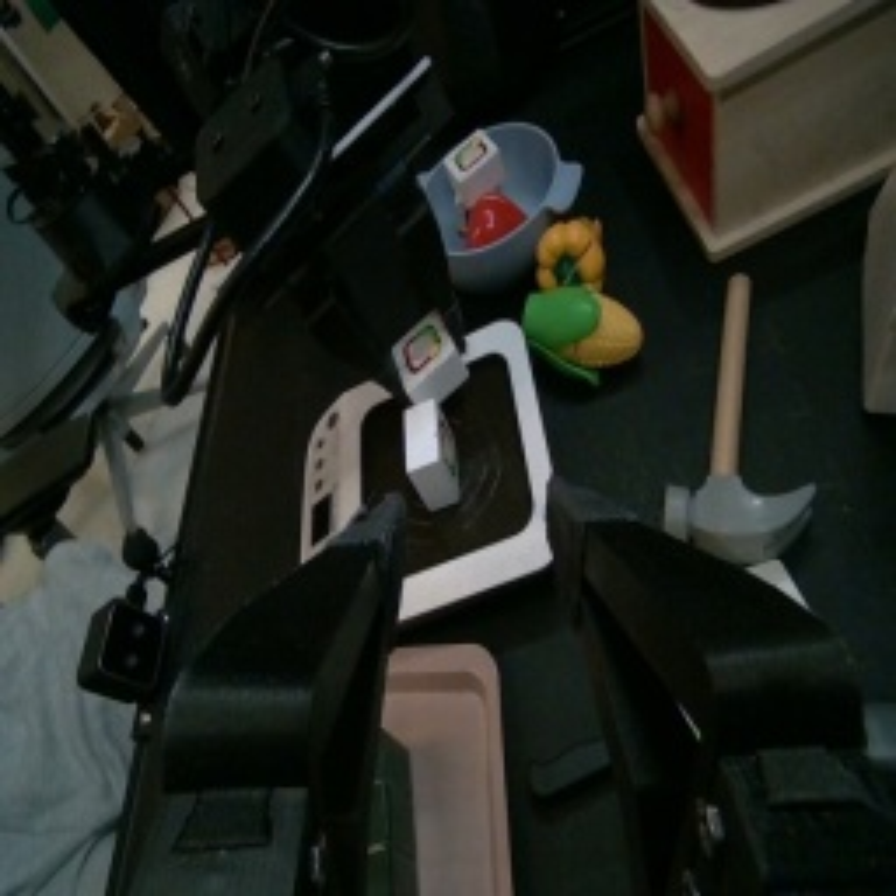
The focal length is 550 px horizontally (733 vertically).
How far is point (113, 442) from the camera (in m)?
1.704
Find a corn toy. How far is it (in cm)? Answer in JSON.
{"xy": [579, 330], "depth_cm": 36.0}
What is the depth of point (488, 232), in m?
0.416
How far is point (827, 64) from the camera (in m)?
0.321
